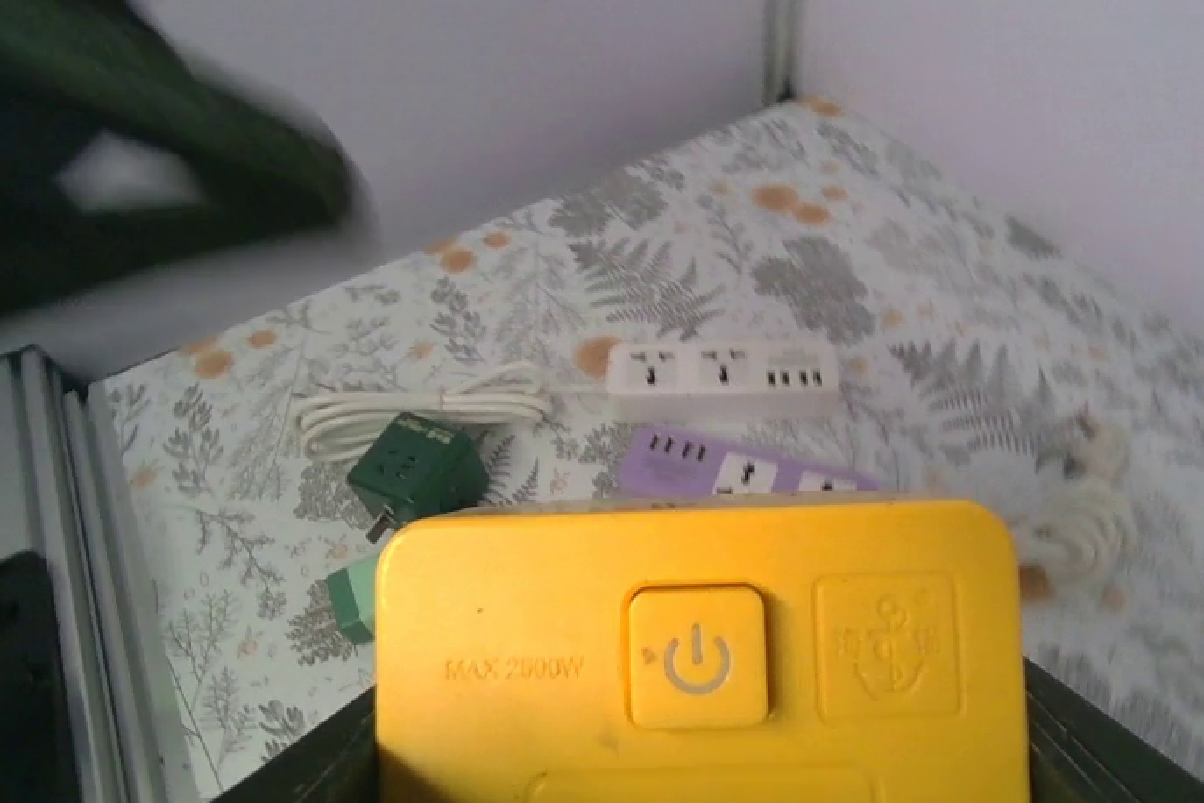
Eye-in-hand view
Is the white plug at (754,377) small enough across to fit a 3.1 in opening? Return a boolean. True
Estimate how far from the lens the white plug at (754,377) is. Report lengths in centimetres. About 51.5 cm
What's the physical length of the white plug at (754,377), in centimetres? About 15.9 cm
